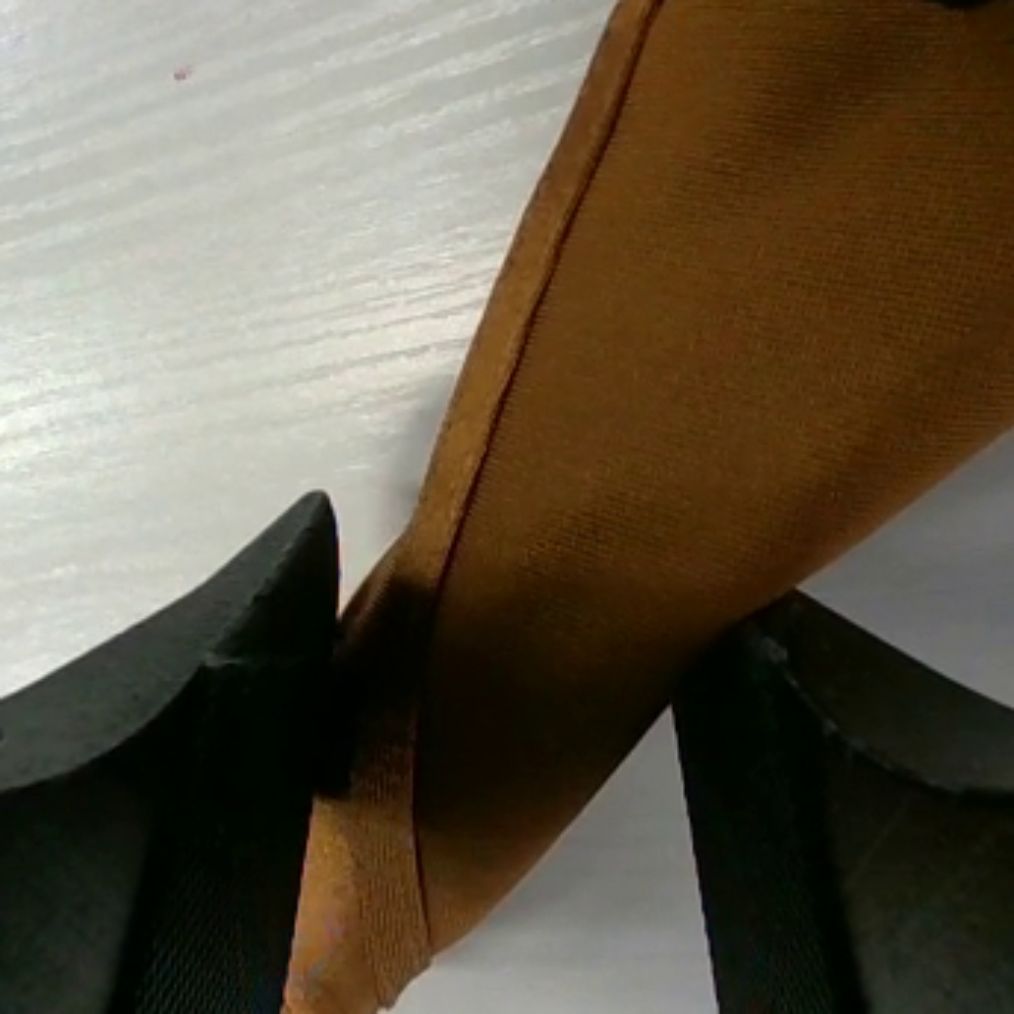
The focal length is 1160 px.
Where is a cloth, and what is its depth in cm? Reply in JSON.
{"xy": [844, 216], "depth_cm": 10.5}
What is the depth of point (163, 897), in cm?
7.4
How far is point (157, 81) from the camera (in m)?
0.156
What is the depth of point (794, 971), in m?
0.082
